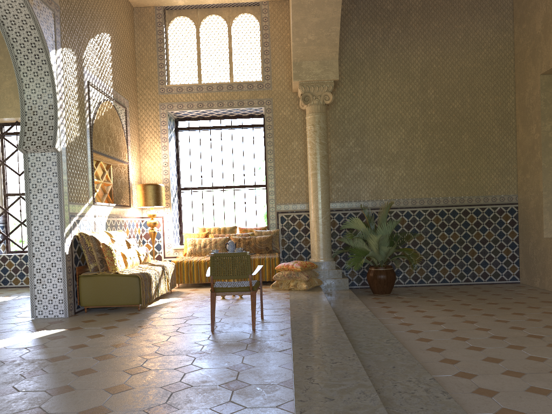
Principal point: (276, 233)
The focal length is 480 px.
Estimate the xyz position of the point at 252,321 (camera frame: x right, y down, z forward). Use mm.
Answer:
(-366, 1363, 7446)

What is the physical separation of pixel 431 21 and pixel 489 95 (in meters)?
2.68

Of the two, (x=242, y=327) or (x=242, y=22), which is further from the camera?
(x=242, y=22)

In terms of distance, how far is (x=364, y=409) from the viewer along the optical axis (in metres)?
4.14

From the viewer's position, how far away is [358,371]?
519 centimetres

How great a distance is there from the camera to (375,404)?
13.9 ft

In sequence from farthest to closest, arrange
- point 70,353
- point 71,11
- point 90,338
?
point 71,11 → point 90,338 → point 70,353

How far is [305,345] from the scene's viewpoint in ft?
20.8

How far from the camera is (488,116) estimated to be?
13.6 m

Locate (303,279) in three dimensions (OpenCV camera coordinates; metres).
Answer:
(0.66, 1.09, 11.35)

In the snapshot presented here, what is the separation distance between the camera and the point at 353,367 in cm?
532

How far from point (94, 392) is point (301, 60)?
402 inches

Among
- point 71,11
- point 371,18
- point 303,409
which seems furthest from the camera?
point 371,18

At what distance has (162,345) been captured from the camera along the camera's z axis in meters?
6.63

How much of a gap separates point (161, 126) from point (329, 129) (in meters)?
4.85

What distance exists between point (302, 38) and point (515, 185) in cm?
730

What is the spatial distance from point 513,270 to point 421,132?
4.75m

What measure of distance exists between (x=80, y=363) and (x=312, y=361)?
2853 mm

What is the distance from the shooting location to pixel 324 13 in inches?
461

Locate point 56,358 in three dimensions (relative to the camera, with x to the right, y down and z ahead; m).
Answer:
(-2.82, 1.61, 6.14)

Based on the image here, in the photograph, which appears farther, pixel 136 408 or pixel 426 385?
pixel 426 385

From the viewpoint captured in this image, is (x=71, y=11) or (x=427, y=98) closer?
(x=71, y=11)

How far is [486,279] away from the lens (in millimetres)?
13736
